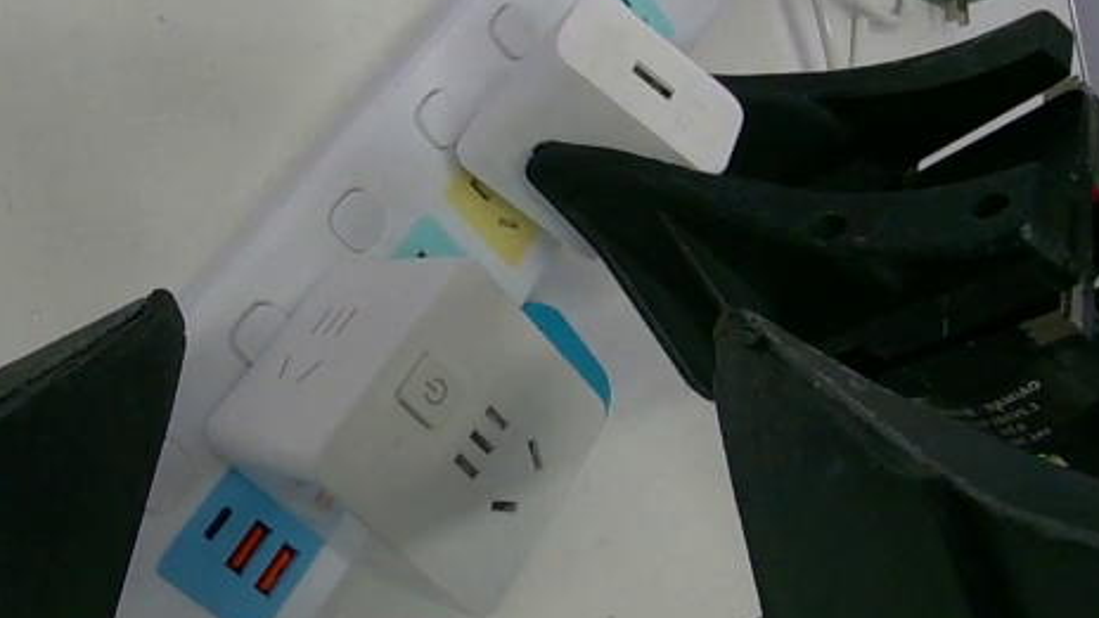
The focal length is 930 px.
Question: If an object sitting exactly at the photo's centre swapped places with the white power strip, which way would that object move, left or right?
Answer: left

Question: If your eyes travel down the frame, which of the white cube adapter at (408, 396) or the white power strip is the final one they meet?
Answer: the white cube adapter

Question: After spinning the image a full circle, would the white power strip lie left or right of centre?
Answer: left

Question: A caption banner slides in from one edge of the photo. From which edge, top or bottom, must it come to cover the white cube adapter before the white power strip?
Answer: bottom

